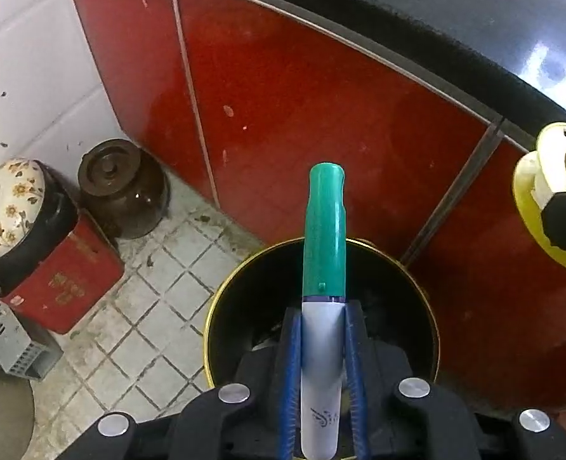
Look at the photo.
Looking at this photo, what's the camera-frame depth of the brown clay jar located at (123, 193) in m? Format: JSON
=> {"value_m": 0.821}
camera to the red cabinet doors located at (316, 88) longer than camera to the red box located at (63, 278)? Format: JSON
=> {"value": false}
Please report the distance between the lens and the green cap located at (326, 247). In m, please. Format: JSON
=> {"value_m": 0.121}
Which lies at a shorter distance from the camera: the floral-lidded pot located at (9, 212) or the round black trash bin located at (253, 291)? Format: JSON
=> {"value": "round black trash bin"}
